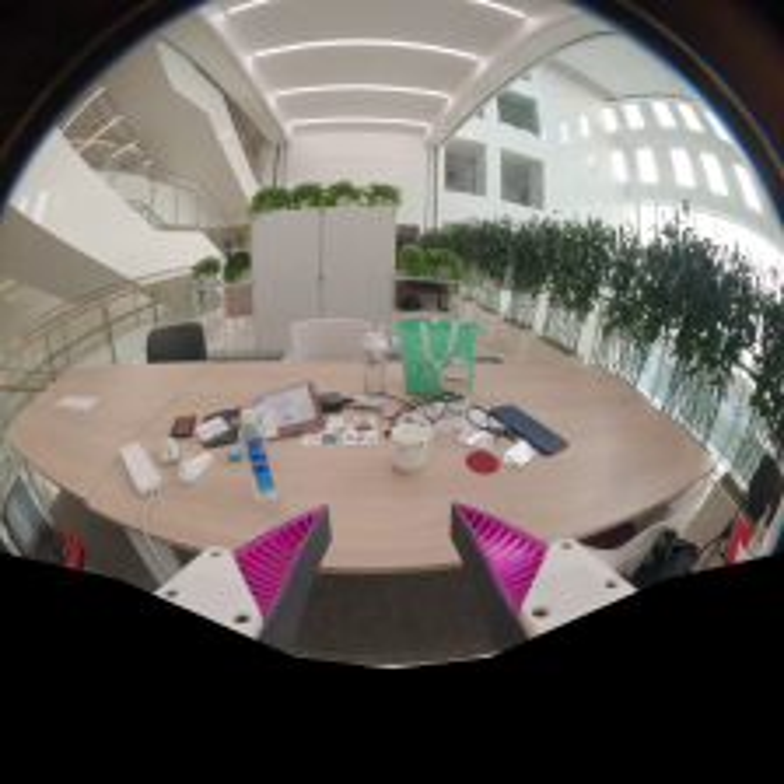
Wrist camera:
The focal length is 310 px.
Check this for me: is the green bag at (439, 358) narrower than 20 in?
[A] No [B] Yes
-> [B]
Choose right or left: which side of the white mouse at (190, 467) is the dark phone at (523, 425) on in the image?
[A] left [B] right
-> [B]
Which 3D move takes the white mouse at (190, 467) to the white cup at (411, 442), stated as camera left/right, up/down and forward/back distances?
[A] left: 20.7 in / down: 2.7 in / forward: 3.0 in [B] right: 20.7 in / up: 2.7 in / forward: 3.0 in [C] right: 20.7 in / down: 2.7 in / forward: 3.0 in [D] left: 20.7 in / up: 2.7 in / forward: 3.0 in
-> [B]
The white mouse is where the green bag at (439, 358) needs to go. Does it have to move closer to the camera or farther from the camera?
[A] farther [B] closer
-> [B]
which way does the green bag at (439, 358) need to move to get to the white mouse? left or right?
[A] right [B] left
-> [B]
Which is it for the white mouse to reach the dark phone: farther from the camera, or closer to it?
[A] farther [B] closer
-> [A]
